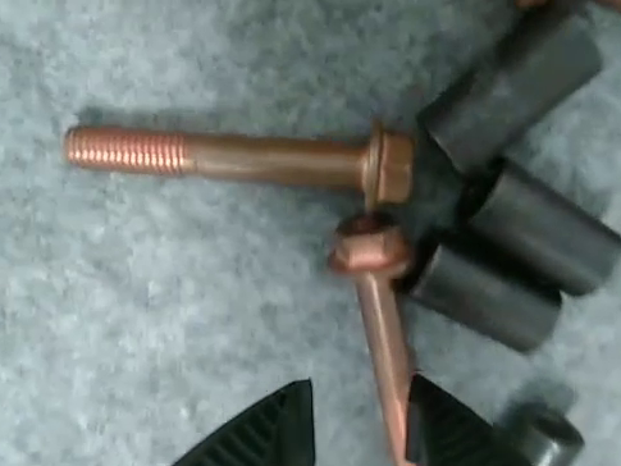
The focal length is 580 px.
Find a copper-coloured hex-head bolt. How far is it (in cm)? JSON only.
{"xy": [377, 168], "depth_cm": 11.9}
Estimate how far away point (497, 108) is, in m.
0.114
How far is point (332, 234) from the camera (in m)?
0.140
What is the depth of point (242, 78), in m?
0.126
